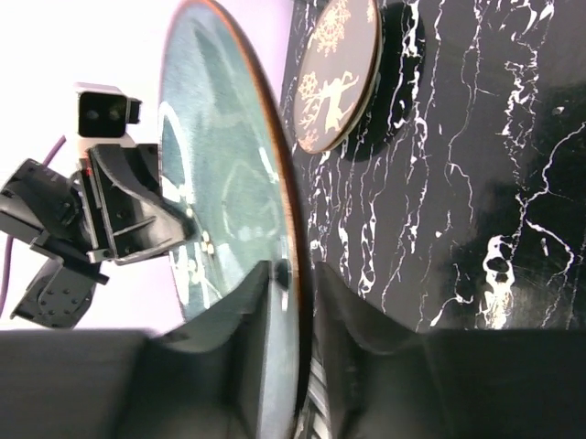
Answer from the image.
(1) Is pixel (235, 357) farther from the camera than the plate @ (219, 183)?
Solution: no
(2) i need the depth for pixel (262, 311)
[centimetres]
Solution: Approximately 11.5 cm.
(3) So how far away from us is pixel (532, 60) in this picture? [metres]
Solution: It's 0.250 m away.
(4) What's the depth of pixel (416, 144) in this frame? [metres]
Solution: The camera is 0.351 m from pixel (416, 144).
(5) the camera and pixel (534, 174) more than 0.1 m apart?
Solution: yes
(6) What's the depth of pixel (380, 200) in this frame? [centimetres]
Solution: Its depth is about 39.3 cm.
